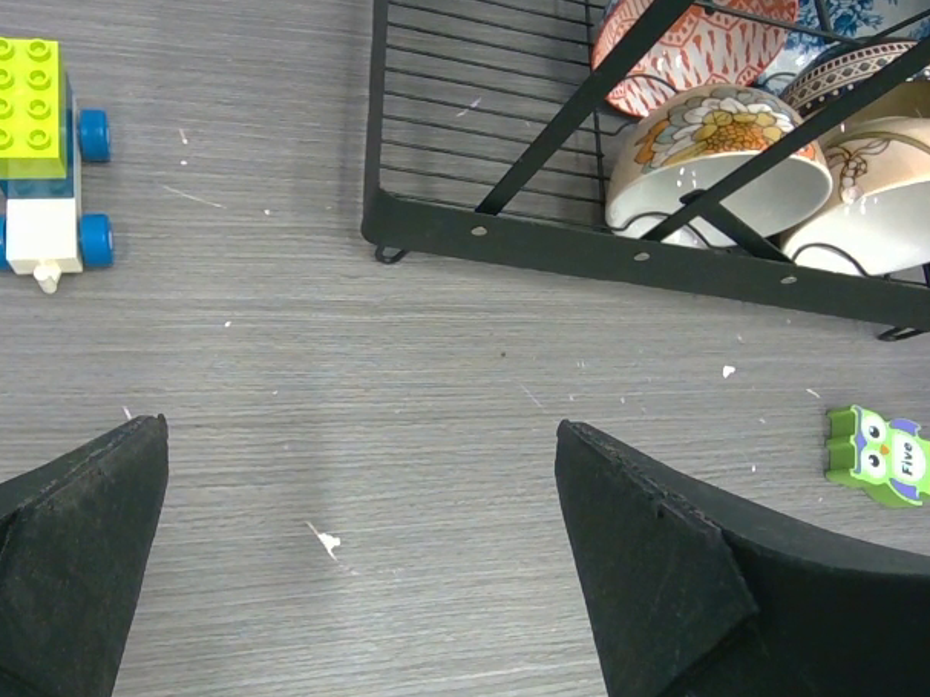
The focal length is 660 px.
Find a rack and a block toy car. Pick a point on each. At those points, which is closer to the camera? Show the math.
Rack: pixel (494, 129), depth ~ 43.5 cm
Block toy car: pixel (43, 239), depth ~ 32.2 cm
Compare the depths: 32.2 < 43.5
Answer: block toy car
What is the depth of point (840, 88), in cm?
38.5
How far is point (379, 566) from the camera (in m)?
0.34
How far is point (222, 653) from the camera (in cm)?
31.4
